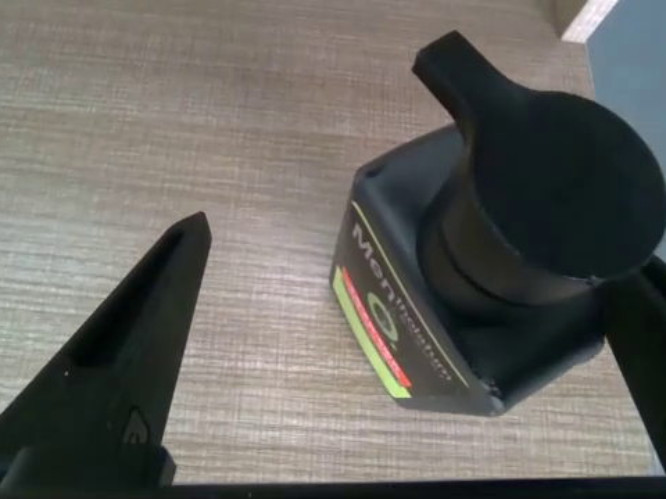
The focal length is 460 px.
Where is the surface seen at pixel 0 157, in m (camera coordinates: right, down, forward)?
(-0.152, -0.042, 0.209)

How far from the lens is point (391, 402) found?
18.7 cm

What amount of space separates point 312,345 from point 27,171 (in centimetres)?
15.2

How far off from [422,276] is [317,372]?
0.103 m

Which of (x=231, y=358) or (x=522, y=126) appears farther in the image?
(x=231, y=358)

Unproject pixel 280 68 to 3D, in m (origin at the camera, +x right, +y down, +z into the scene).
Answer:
(-0.028, -0.097, 0.241)

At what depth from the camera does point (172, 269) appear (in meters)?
0.099

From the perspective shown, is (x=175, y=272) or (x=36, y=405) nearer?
(x=36, y=405)

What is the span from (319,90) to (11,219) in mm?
156

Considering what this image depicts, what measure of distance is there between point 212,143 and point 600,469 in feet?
0.751

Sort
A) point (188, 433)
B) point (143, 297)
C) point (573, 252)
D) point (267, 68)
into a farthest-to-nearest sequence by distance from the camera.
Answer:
1. point (267, 68)
2. point (188, 433)
3. point (143, 297)
4. point (573, 252)

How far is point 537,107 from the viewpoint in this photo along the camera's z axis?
0.076m

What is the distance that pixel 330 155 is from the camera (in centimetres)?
22.7

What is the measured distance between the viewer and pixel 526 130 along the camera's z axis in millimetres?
75

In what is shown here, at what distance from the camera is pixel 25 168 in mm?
209

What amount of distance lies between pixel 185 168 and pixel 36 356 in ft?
0.330

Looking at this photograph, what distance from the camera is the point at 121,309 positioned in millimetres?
87

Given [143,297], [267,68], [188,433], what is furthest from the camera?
[267,68]

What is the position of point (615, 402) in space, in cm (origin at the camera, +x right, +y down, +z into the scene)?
(12.5, 6.8, 19.4)

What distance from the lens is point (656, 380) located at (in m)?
0.084

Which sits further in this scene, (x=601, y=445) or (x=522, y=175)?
(x=601, y=445)

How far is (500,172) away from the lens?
0.071 metres

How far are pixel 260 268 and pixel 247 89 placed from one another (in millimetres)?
98
